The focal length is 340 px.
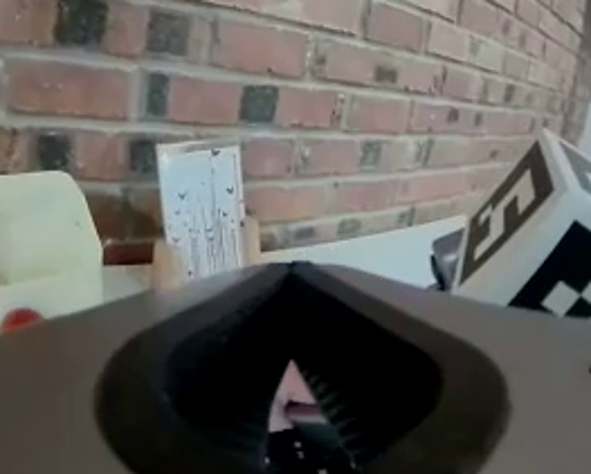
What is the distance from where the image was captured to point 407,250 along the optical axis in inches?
18.50

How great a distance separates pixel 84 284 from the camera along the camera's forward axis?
8.23 inches

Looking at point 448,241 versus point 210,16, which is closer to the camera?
point 448,241

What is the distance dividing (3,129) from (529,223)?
348 mm

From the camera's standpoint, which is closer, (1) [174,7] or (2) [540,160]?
(2) [540,160]

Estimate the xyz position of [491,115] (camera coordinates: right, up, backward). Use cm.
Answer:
(37.4, 20.3, -56.5)

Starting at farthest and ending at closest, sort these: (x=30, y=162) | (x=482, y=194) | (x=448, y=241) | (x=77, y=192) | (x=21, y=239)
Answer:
(x=482, y=194) → (x=30, y=162) → (x=77, y=192) → (x=21, y=239) → (x=448, y=241)

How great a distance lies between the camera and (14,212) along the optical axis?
0.196 metres

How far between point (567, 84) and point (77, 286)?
3.637ft

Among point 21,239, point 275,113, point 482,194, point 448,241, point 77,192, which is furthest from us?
point 482,194

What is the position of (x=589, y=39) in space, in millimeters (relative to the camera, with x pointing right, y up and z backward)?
(919, 504, -724)

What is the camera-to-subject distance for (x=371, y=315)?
84mm

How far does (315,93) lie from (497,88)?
1.369ft

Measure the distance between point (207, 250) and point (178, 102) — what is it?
0.139 m

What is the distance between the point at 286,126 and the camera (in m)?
0.356

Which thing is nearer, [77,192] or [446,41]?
[77,192]

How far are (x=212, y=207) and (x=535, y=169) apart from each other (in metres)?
0.258

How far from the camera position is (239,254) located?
344 mm

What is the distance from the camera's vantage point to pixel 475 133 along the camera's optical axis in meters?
0.559

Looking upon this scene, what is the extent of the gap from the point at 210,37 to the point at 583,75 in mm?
1129

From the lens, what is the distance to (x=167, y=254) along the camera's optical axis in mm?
279

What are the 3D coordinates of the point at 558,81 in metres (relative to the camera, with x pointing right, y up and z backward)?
(0.691, 0.338, -0.689)

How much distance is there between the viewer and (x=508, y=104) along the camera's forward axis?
0.586 metres
